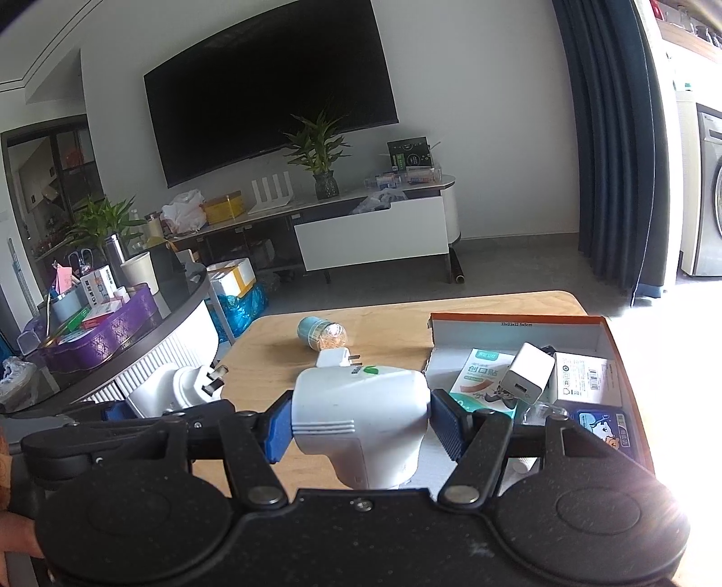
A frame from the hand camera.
Question: In a swap of the white cube charger and the teal toothpick jar, is the teal toothpick jar's trip across the image toward the left or right?
Answer: right

Question: To bring the camera into contact with one of the teal toothpick jar or the white cube charger, which needs less travel?
Answer: the white cube charger

Question: If the camera moved only as far as the teal toothpick jar is away, would it still fall short of the white cube charger?
Answer: no

Question: Would the teal toothpick jar have to shift right in the image to move horizontally toward the teal plaster packet @ x=485, y=377?
Answer: yes

